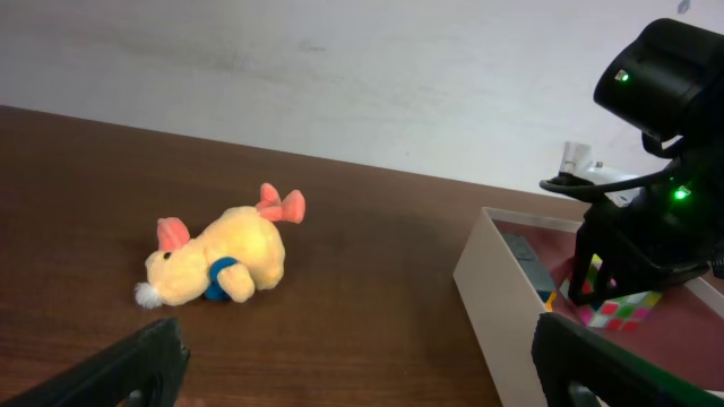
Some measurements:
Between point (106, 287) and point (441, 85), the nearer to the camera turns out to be point (106, 287).
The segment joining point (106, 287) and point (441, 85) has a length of 0.50 meters.
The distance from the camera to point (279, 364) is 0.27 meters.
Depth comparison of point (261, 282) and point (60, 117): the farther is point (60, 117).
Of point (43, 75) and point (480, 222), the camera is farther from point (43, 75).
